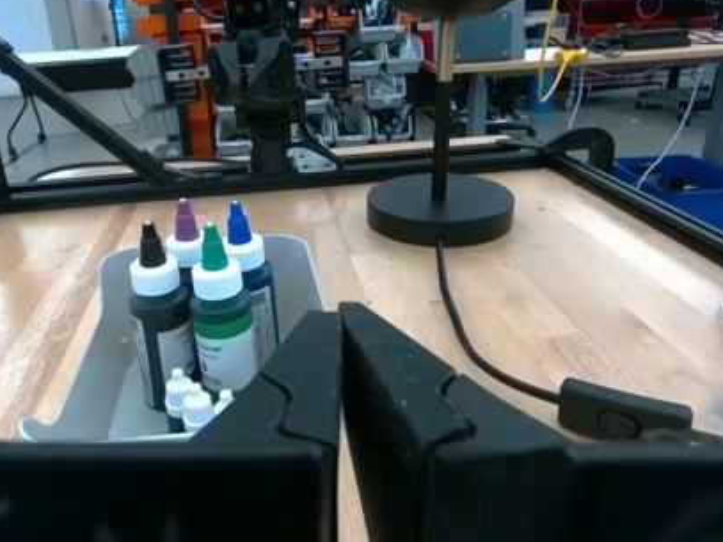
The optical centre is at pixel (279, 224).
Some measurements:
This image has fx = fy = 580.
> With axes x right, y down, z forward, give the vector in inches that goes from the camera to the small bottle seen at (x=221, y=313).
(-1.4, 1.9, 12.6)
